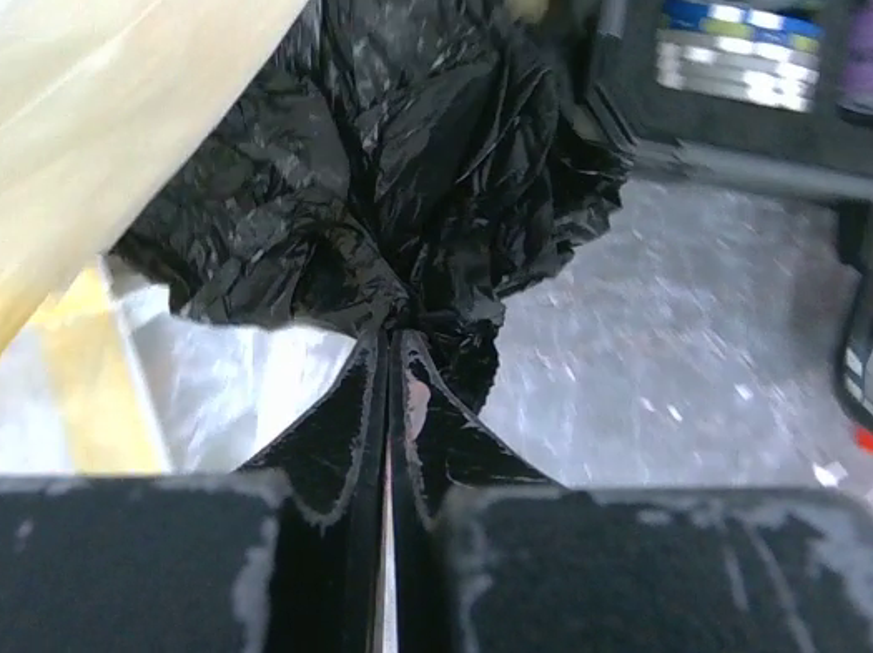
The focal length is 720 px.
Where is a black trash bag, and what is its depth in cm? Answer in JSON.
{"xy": [394, 190], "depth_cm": 16.8}
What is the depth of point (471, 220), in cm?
16.9
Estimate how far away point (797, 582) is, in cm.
3.1
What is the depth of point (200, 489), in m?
0.03
